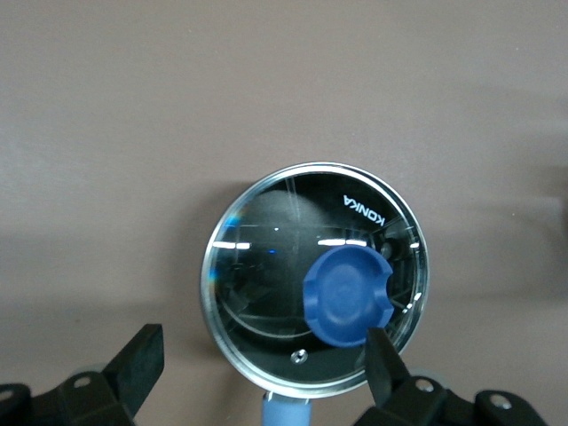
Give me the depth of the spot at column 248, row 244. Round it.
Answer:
24 cm.
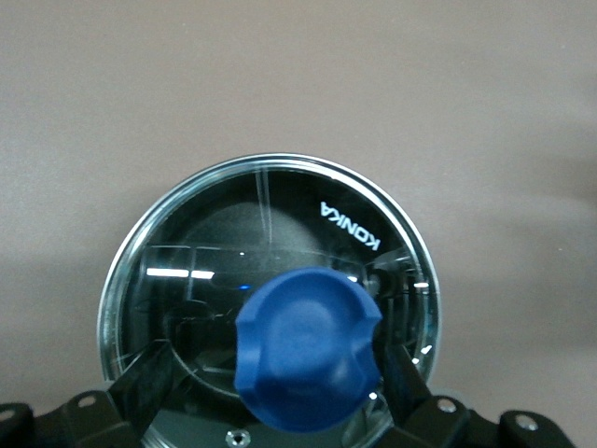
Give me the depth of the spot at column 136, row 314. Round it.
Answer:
17 cm.
